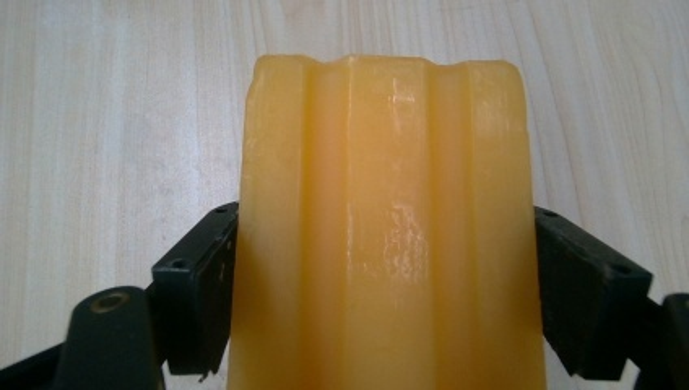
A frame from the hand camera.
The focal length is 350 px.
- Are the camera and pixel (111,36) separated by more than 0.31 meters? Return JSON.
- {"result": false}
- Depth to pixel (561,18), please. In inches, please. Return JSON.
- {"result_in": 7.5}
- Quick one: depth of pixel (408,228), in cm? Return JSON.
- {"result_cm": 7.5}
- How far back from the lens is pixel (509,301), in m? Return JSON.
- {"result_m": 0.074}
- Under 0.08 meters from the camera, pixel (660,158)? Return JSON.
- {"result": false}
